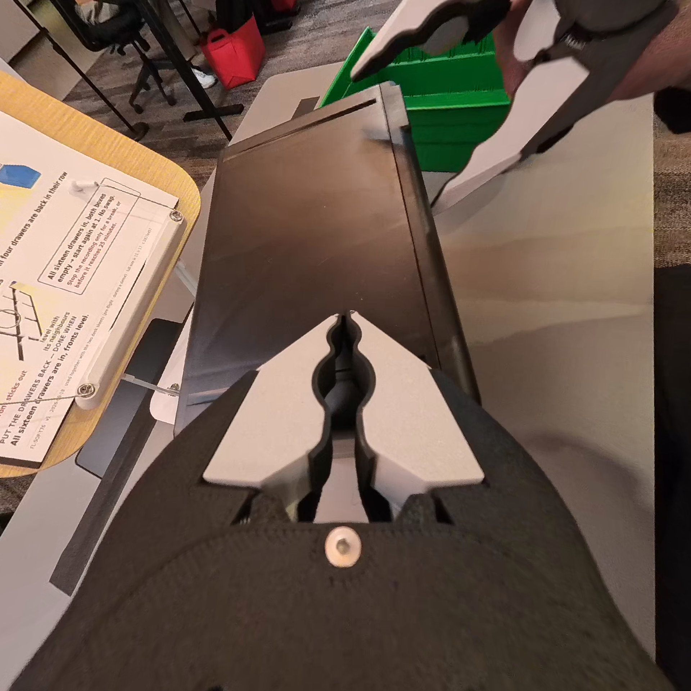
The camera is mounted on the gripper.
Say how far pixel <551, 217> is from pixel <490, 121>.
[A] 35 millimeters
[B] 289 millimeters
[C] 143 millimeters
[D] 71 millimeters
C
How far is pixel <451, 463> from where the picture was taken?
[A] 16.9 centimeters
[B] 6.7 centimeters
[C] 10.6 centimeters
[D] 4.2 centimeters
B
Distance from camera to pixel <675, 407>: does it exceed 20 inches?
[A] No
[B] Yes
A
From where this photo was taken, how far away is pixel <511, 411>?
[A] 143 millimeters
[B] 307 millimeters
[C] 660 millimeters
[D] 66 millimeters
B
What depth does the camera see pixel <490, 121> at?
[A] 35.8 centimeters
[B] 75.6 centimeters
A
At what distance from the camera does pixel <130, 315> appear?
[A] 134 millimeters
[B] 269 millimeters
B
